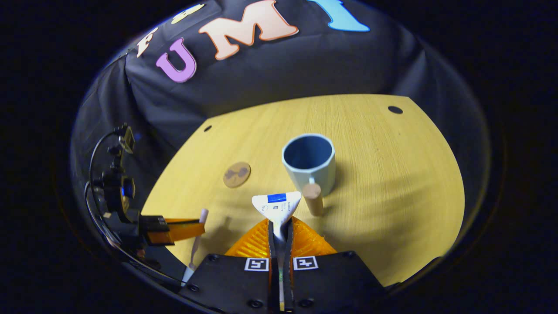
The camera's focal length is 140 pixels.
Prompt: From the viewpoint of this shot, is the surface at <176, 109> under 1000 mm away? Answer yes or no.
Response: yes

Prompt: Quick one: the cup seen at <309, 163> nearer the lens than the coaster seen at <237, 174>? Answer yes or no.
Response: yes

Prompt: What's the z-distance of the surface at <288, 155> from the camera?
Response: 220 mm

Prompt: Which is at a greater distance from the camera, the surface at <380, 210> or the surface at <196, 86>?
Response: the surface at <196, 86>

